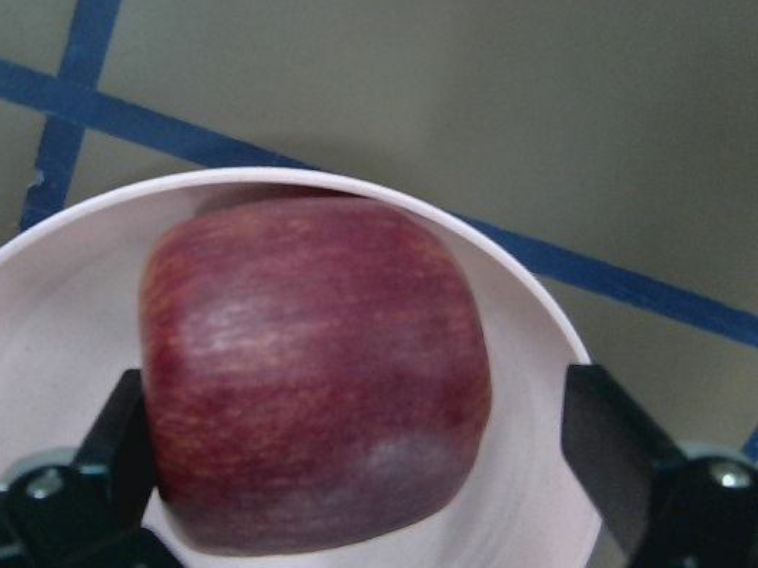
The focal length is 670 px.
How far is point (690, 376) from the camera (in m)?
0.22
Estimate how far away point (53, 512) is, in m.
0.09
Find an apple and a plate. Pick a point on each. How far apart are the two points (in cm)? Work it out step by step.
Apple: at (318, 382), depth: about 11.9 cm
Plate: at (6, 375), depth: about 18.2 cm
Offset across the image: about 8.5 cm
Depth offset = 18.2 - 11.9 = 6.3 cm
Straight-line distance = sqrt(offset across the image^2 + depth offset^2) = sqrt(8.5^2 + 6.3^2) = 10.6 cm
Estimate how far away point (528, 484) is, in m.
0.20
